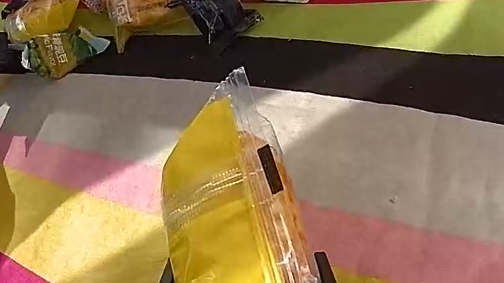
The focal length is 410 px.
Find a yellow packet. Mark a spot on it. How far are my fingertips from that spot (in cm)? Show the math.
Where the fingertips would meet: at (249, 276), depth: about 12.9 cm
Yellow packet: at (230, 214), depth: about 10.0 cm
Ahead = object depth - fingertip depth = 10.0 - 12.9 = -2.9 cm
Right of the fingertips: about -0.5 cm
Down from the fingertips: about -2.4 cm
Distance = sqrt(ahead^2 + right^2 + down^2) = sqrt((-2.9)^2 + (-0.5)^2 + (-2.4)^2) = 3.8 cm
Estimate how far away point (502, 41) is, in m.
0.176
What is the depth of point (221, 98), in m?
0.121
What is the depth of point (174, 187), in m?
0.113
